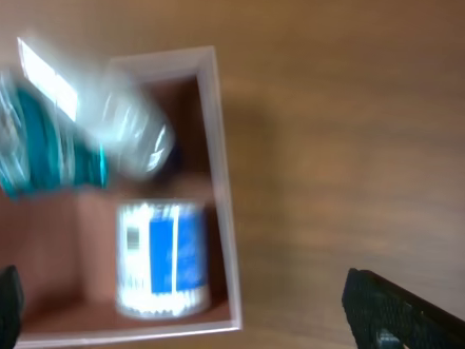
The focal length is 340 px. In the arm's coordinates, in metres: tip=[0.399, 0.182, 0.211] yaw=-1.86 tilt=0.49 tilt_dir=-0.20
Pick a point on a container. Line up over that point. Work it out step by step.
Container: pixel (45, 234)
Where the gripper would land: (203, 216)
Gap right in the image ≈ -0.156 m
Gap up in the image ≈ -0.027 m
Image right, in the arm's axes = (cos(yaw), sin(yaw)) = (cos(-1.86), sin(-1.86)) = (-0.285, -0.958)
Image up, in the arm's axes = (-sin(yaw), cos(yaw)) = (0.958, -0.285)
Move = gap right · image right + gap up · image up = -0.156 · (-0.285, -0.958) + (-0.027) · (0.958, -0.285) = (0.019, 0.157) m
Goal = tip + move = (0.399, 0.182) + (0.019, 0.157) = (0.418, 0.339) m
Length of the move = √(0.019² + 0.157²) = 0.158 m
Already lined up (within 0.02 m)? 0.158 ≥ 0.02, so no
